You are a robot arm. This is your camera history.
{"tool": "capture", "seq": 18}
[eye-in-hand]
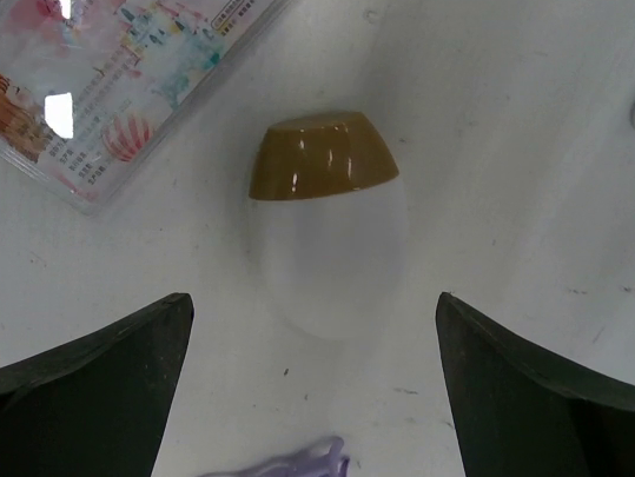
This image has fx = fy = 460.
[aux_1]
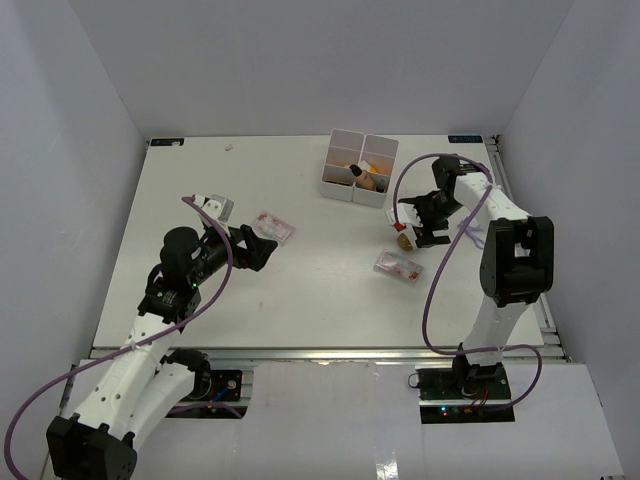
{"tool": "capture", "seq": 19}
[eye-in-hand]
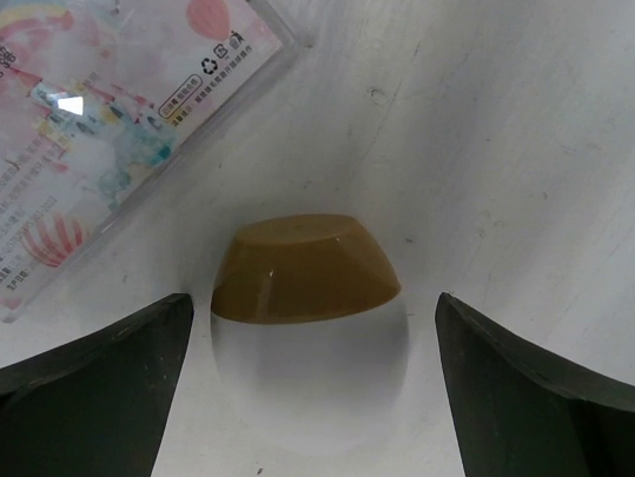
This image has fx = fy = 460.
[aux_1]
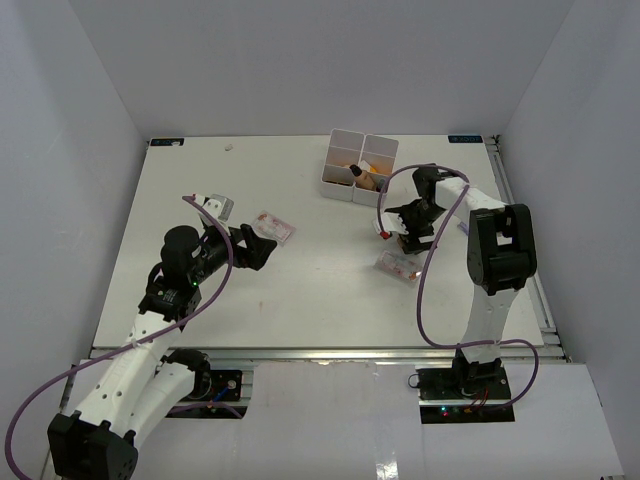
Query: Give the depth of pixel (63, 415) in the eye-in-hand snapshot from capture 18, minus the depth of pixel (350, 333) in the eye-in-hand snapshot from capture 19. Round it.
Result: -6 cm
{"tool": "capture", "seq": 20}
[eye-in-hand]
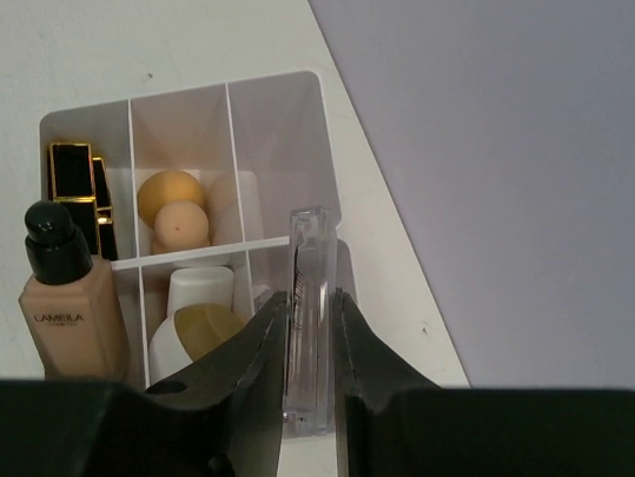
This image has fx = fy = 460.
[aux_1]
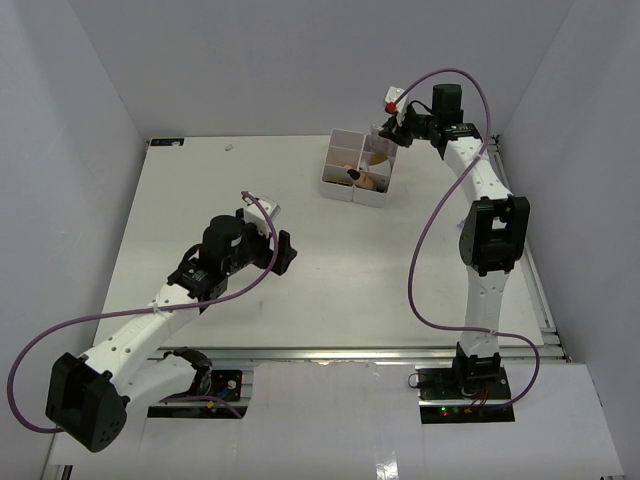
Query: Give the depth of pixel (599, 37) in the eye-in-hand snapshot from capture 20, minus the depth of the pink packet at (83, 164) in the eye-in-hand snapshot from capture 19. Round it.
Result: 12 cm
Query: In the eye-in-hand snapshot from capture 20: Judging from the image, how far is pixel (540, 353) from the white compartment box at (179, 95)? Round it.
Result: 29 cm
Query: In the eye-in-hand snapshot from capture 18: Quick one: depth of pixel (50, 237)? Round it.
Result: 18 cm
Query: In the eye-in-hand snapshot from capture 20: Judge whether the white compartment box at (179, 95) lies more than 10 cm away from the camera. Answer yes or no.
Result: yes
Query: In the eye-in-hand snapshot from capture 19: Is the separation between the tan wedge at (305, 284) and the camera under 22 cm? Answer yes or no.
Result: yes
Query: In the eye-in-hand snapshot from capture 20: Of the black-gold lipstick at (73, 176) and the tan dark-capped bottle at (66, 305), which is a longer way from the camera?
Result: the black-gold lipstick
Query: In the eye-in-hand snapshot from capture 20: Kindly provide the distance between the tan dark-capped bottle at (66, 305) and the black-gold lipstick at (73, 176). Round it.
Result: 10 cm
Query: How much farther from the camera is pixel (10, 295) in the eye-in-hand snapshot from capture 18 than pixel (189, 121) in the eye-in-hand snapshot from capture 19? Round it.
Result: 8 cm
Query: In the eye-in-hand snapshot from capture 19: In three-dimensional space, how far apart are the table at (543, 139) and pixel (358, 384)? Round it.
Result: 9 cm
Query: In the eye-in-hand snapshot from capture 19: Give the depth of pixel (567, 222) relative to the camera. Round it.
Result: 15 cm
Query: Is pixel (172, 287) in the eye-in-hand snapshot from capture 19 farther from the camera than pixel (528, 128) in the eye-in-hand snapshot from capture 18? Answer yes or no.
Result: no
